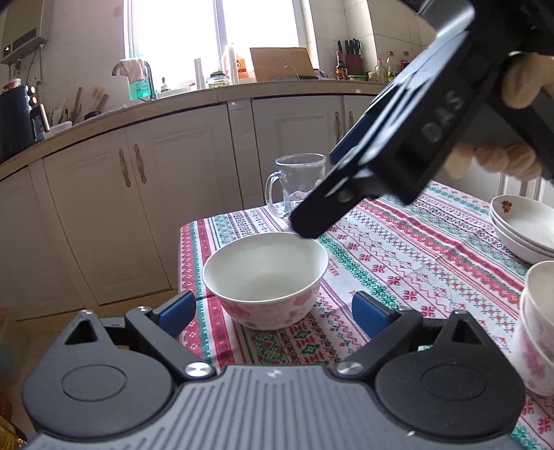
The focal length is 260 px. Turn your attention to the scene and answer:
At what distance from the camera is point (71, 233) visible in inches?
30.73

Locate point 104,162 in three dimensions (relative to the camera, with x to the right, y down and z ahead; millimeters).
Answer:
(-598, -251, 740)

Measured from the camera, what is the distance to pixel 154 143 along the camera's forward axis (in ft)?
2.566

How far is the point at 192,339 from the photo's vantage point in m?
0.217

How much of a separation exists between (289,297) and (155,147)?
2.676 feet

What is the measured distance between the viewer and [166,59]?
3.565ft

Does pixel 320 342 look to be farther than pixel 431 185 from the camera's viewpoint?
No

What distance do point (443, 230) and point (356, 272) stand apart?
0.581 feet

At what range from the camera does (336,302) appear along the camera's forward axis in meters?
0.240

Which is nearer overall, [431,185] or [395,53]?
[431,185]

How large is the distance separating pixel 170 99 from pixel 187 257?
24.98 inches

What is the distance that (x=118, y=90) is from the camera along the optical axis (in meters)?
1.004

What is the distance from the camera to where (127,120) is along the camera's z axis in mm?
697

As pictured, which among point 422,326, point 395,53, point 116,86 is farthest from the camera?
point 395,53

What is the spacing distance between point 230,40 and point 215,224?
131.2 centimetres

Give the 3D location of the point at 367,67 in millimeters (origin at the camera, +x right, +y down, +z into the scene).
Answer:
(545, -974, 1211)

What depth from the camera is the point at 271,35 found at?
1212 mm

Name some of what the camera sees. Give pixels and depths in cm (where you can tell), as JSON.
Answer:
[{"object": "white bowl", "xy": [265, 277], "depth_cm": 27.0}, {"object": "glass mug", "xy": [298, 183]}, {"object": "striped tablecloth", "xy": [398, 249], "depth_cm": 30.7}]
